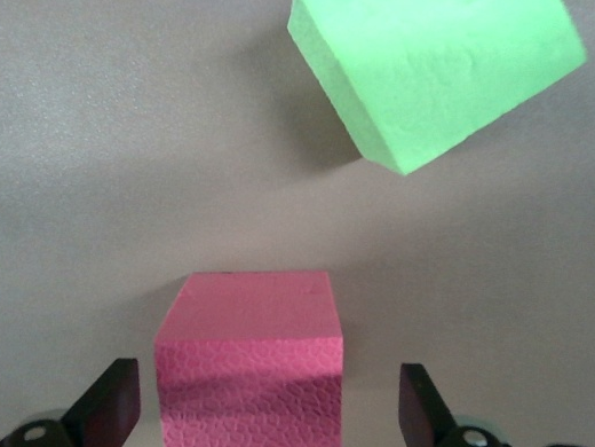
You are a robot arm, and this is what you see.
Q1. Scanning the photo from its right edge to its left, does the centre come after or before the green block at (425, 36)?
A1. After.

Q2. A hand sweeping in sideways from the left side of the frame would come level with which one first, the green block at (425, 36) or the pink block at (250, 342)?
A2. The pink block.

